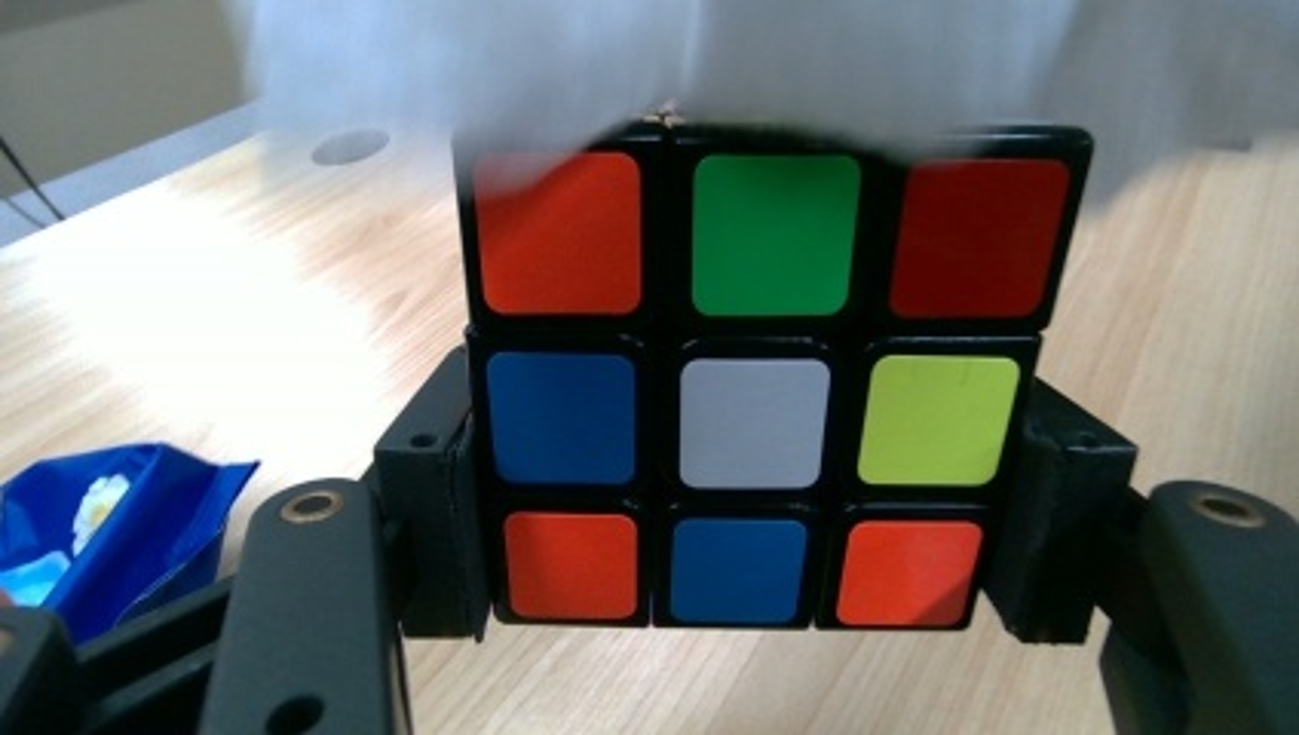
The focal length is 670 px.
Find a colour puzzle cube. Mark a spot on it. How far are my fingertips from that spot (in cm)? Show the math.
Where the fingertips would meet: at (705, 411), depth ≈ 11.4 cm
Colour puzzle cube: at (758, 393), depth ≈ 7.4 cm
Forward = object depth − fingertip depth = 7.4 − 11.4 = -4.0 cm
Right of the fingertips ≈ 0.3 cm
Down from the fingertips ≈ -0.5 cm
Total distance = √(forward² + right² + down²) = √((-4.0)² + 0.3² + (-0.5)²) = 4.0 cm
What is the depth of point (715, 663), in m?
0.171
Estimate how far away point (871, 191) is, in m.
0.066
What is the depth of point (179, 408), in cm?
26.1
